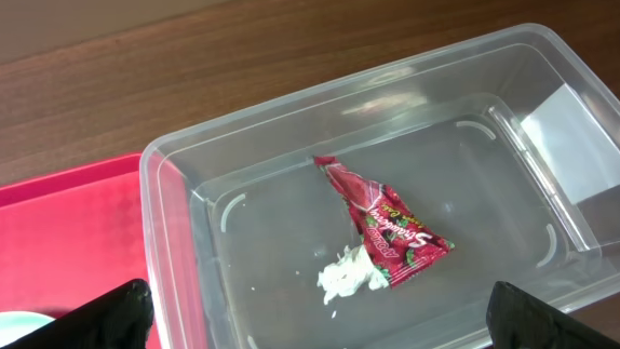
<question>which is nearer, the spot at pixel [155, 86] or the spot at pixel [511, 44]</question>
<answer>The spot at pixel [511, 44].</answer>
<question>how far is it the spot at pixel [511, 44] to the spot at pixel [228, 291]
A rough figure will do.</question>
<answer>12 inches.</answer>
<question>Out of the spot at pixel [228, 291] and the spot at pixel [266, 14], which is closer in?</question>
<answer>The spot at pixel [228, 291].</answer>
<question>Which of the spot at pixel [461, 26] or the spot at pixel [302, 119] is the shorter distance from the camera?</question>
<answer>The spot at pixel [302, 119].</answer>
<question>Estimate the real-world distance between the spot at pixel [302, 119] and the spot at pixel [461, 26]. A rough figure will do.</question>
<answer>10 inches.</answer>
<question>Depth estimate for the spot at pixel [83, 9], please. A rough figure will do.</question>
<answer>16 inches.</answer>
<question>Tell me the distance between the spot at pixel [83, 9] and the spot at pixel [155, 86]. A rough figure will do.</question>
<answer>5 inches.</answer>
